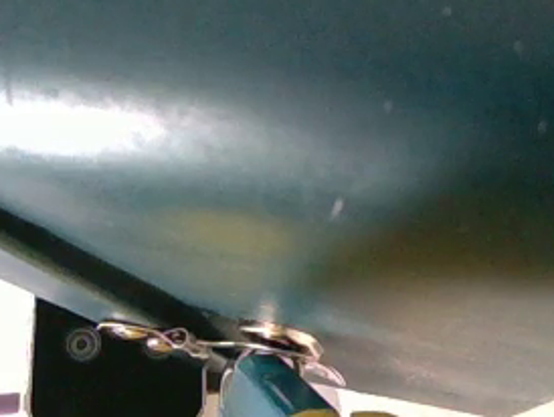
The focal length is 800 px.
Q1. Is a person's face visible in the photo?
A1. No, there is no face visible in the photo.

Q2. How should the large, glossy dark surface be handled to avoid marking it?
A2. It should be approached gently, and hard metal parts should be kept from scraping against it.

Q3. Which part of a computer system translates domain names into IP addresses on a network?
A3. The DNS resolver.

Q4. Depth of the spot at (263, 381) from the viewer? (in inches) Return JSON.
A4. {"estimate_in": 4.4}

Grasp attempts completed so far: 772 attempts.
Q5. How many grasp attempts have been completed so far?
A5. A total of 772 grasp attempts have been completed so far.

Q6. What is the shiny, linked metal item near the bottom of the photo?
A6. A metal chain with a ring.

